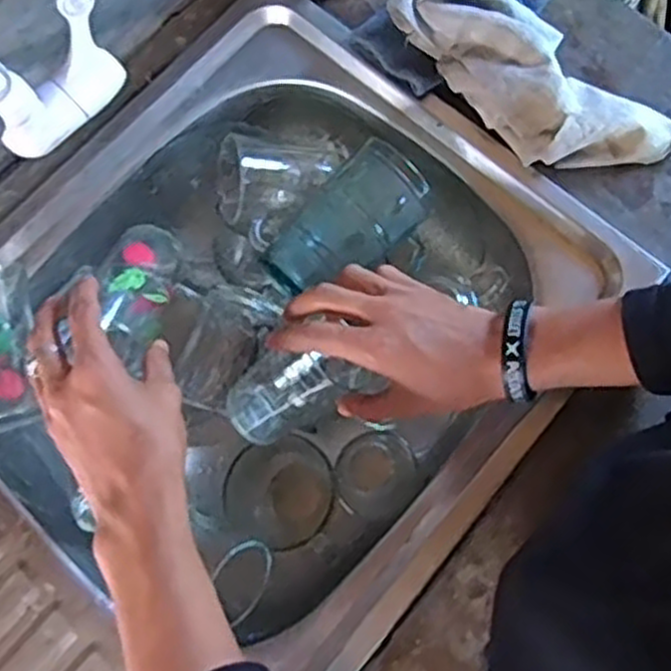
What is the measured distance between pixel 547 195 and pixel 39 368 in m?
0.359

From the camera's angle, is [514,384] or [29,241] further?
[29,241]

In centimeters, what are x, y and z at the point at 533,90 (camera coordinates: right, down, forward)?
(14.5, -18.1, 53.7)

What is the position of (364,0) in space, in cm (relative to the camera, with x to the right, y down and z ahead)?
(2.5, -28.0, 61.6)

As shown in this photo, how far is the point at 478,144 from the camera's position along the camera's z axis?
574 mm

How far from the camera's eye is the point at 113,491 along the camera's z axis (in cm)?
48.4

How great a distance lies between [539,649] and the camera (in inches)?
12.88

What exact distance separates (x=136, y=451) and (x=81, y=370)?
0.062 m

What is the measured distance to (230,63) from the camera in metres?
0.619

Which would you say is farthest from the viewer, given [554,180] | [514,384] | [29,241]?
[29,241]

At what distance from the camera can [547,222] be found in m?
0.557

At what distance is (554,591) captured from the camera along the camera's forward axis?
344 mm

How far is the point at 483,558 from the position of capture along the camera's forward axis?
532 millimetres

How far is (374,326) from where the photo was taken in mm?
496

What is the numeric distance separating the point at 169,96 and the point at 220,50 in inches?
2.15

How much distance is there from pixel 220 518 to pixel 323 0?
1.348ft

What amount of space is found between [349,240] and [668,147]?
25.0 cm

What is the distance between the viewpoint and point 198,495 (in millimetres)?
606

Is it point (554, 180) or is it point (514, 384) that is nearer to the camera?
point (514, 384)

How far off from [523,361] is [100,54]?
0.344 m

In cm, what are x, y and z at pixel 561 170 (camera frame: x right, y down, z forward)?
(17.3, -12.7, 56.5)

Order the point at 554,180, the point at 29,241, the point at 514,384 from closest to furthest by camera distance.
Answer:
the point at 514,384, the point at 554,180, the point at 29,241
